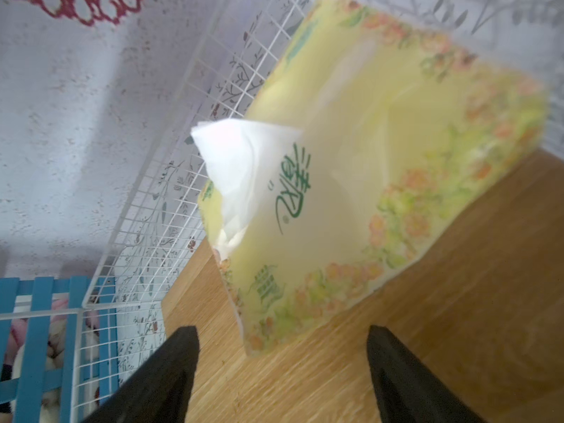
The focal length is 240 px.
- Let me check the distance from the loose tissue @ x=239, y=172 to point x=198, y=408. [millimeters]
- About 194 mm apart.
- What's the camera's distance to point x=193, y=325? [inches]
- The depth is 9 in.
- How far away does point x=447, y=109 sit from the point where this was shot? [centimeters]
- Approximately 7 cm.
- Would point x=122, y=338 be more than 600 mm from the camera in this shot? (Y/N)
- N
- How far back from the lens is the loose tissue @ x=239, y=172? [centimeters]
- That's 11 cm.
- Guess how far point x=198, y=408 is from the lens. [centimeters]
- I'd estimate 20 cm.
